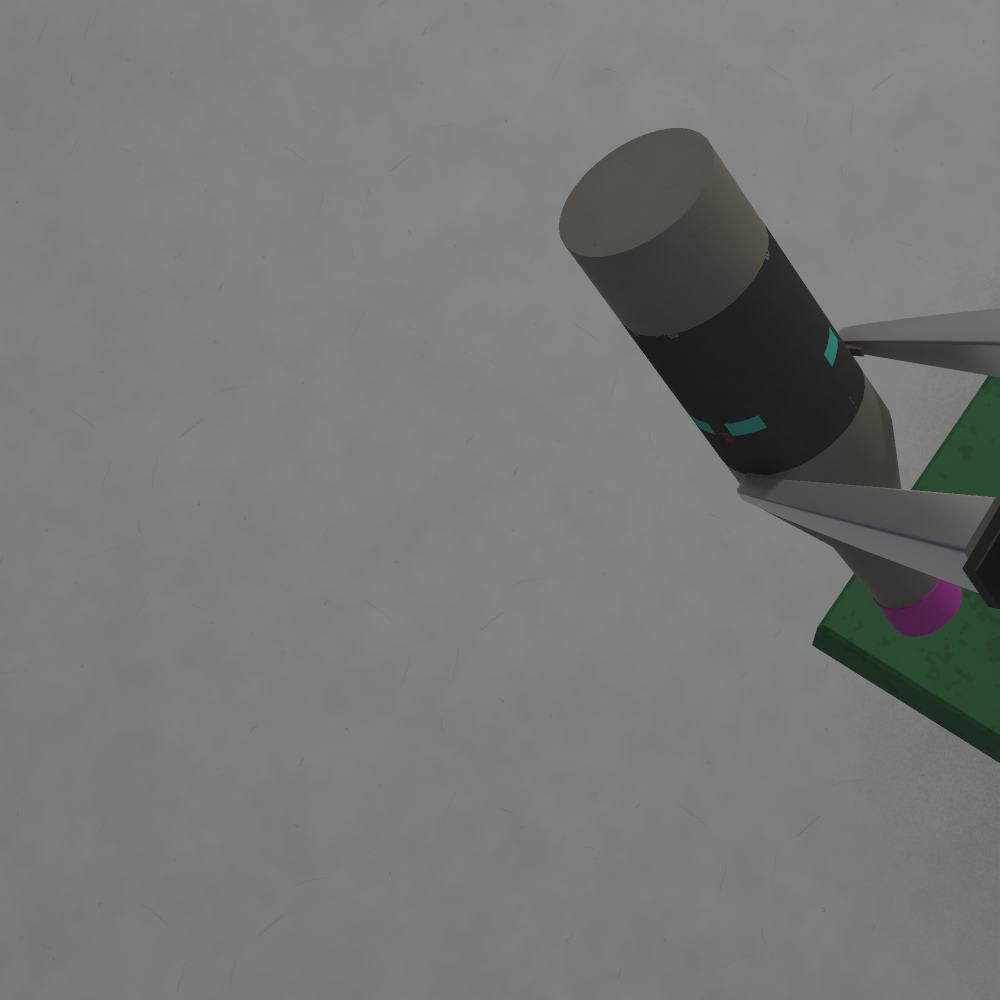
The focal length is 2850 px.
Question: Compare the depth of the surface at 438,721 and the bottle at pixel 740,339. Which is farther?
Answer: The surface at 438,721

Question: The surface at 470,782 is less than 100 centimetres from camera, true? Yes or no?
Answer: No

Question: closer one? the surface at 326,704 / the surface at 697,243
Answer: The surface at 697,243

